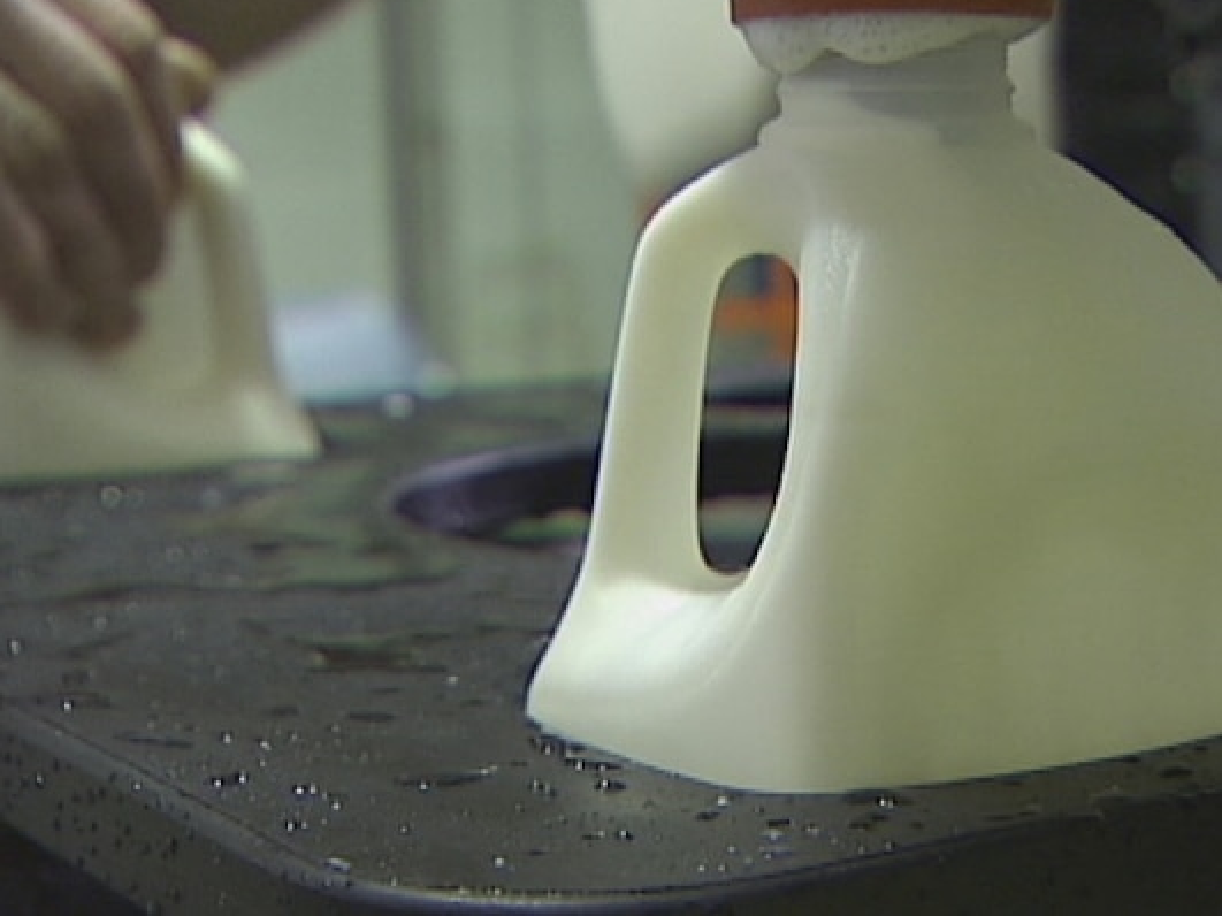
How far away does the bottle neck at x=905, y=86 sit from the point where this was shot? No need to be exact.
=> It's 60 centimetres away.
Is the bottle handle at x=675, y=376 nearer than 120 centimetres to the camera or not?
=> Yes
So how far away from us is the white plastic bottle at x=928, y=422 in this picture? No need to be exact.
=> About 58 centimetres from the camera.
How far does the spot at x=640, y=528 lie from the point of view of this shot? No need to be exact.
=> Approximately 63 centimetres.
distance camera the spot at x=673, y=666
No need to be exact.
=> Depth: 60 centimetres.
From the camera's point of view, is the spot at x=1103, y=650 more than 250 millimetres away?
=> Yes
